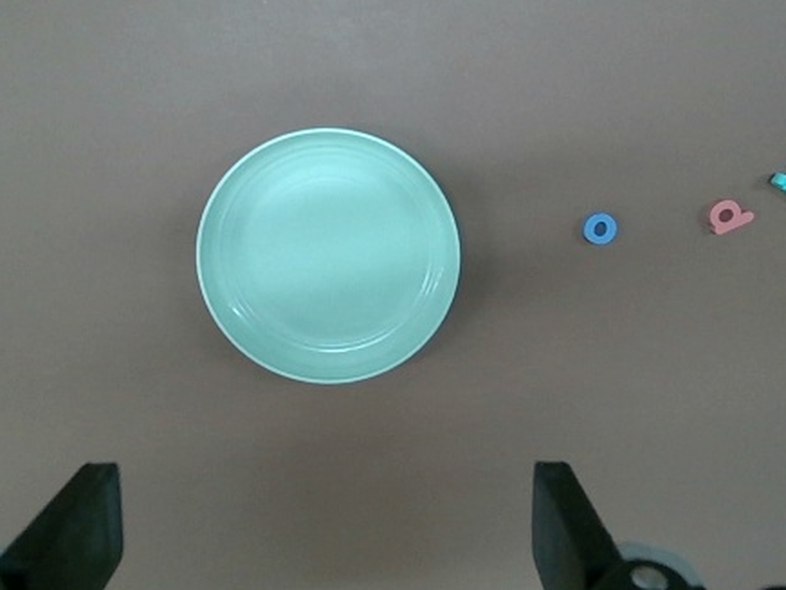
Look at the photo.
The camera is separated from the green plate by 543 mm.
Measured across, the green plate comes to 197 mm.
